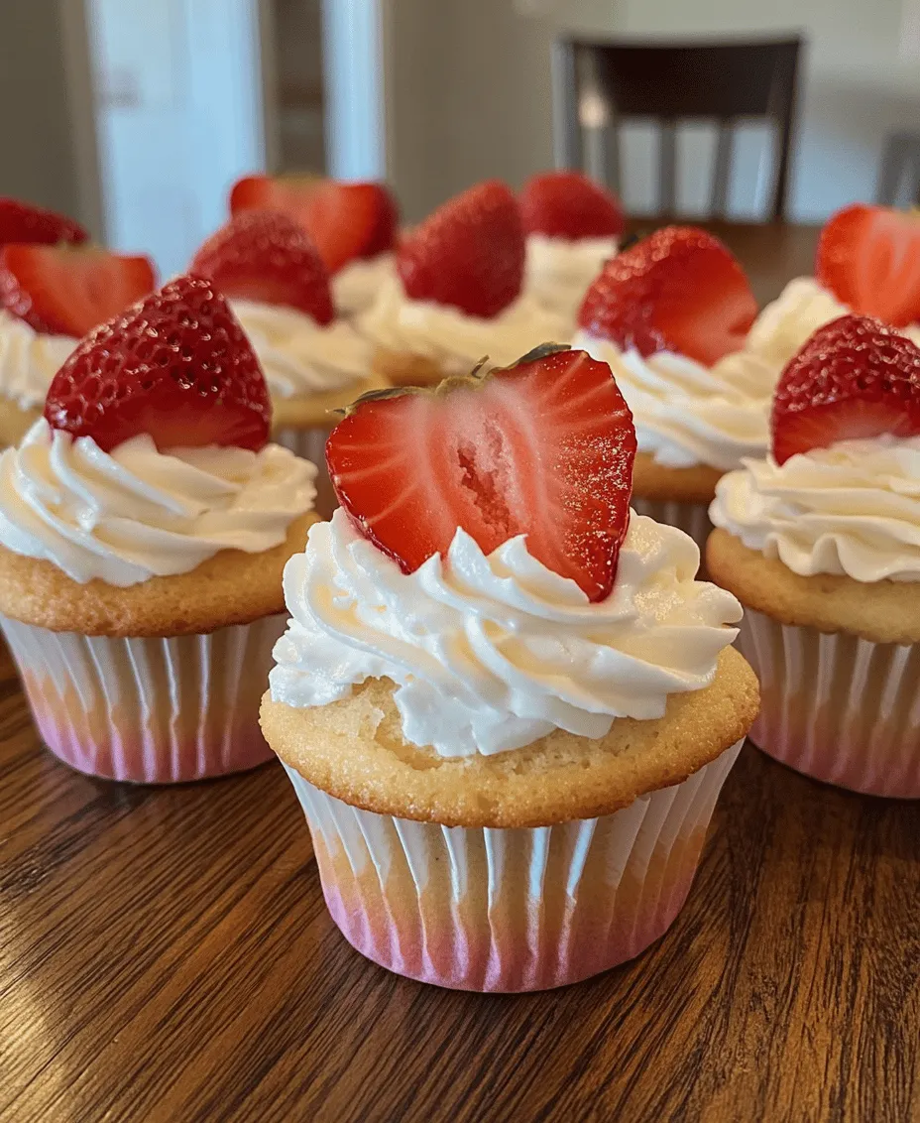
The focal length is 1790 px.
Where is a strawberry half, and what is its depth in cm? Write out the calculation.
Pixel: (495, 465)
Edges: (329, 465), (632, 465)
Size in the image = 632 - 329 = 303 px
Physical size: about 4.3 cm
Depth = focal length * physical size / size in the image = 1790 * 4.3 / 303 = 25.4 cm
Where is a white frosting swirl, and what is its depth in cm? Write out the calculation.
Pixel: (499, 637)
Edges: (283, 637), (734, 637)
Size in the image = 734 - 283 = 451 px
Physical size: about 6.3 cm
Depth = focal length * physical size / size in the image = 1790 * 6.3 / 451 = 25.0 cm
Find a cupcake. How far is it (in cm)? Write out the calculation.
Pixel: (504, 686)
Edges: (491, 375), (517, 986)
Size in the image = sqrt((517 - 491)^2 + (986 - 375)^2) = 612 px
Physical size: about 8.7 cm
Depth = focal length * physical size / size in the image = 1790 * 8.7 / 612 = 25.4 cm
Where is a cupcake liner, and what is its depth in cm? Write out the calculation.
Pixel: (510, 887)
Edges: (328, 901), (695, 870)
Size in the image = sqrt((695 - 328)^2 + (901 - 870)^2) = 368 px
Physical size: about 5.4 cm
Depth = focal length * physical size / size in the image = 1790 * 5.4 / 368 = 26.3 cm
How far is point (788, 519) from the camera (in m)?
0.31
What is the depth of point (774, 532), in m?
0.31
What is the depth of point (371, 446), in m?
0.26
